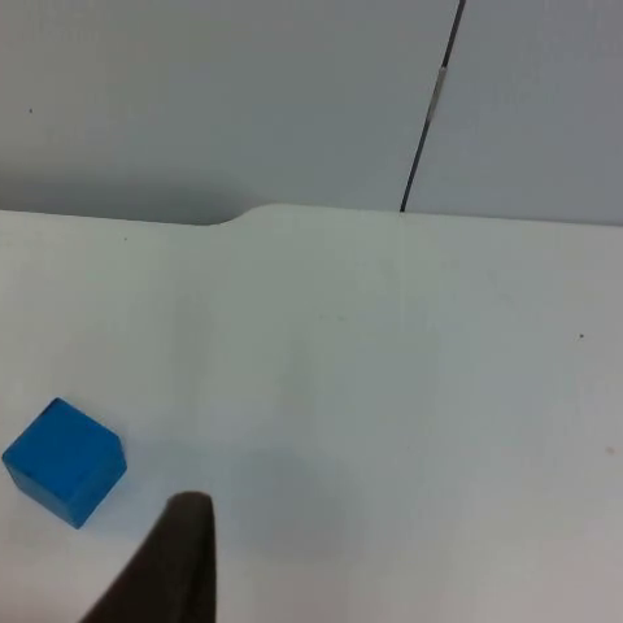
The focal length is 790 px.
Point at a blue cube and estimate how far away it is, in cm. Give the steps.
Location: (64, 461)
Edge pixels: (27, 429), (107, 493)
Span in the image = sqrt((107 - 27)^2 + (493 - 429)^2) = 102 px
Actual span ≈ 6.6 cm
Distance = focal length * actual span / span in the image = 790 * 6.6 / 102 = 51.1 cm
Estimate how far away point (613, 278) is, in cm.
62.9
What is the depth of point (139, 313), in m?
0.598
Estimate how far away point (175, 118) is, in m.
0.590
